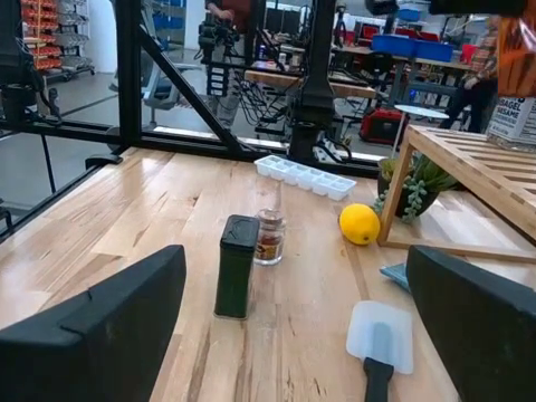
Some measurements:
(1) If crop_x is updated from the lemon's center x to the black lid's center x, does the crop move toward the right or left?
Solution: left
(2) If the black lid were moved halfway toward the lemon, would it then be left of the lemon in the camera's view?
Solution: yes
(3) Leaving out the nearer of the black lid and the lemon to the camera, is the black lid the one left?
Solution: no
